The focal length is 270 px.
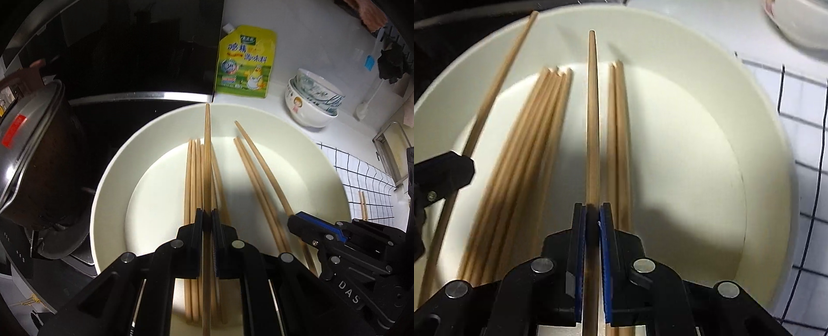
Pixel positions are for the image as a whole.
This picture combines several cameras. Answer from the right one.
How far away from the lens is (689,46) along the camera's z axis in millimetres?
161

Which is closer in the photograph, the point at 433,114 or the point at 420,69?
the point at 433,114

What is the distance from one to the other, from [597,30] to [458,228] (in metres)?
0.203

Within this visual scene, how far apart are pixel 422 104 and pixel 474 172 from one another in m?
0.114

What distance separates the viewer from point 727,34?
249mm

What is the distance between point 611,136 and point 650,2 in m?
0.215

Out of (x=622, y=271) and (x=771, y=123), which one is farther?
(x=771, y=123)

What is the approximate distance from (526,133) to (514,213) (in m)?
0.066

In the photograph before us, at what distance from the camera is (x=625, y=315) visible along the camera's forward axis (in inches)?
2.73

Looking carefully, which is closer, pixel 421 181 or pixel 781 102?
pixel 421 181

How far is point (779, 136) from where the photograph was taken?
116mm

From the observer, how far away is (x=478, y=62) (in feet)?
0.670

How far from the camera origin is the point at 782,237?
10.4cm

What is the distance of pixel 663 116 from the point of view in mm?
196

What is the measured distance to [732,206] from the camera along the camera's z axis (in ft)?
0.532

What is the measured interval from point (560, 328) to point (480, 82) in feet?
0.720

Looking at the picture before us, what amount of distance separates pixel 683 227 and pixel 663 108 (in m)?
0.089

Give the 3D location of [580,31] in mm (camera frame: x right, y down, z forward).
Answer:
(-31, -113, 201)

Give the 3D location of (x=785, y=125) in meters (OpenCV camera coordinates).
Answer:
(0.140, -0.033, 0.195)

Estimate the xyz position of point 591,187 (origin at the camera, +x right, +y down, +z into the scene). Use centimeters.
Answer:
(-1.4, 1.0, 13.4)

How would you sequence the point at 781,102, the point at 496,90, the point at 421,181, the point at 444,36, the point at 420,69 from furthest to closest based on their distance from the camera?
the point at 444,36
the point at 420,69
the point at 781,102
the point at 496,90
the point at 421,181

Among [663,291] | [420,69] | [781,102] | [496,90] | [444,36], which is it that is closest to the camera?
[663,291]

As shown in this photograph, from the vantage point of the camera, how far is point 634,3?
0.973ft
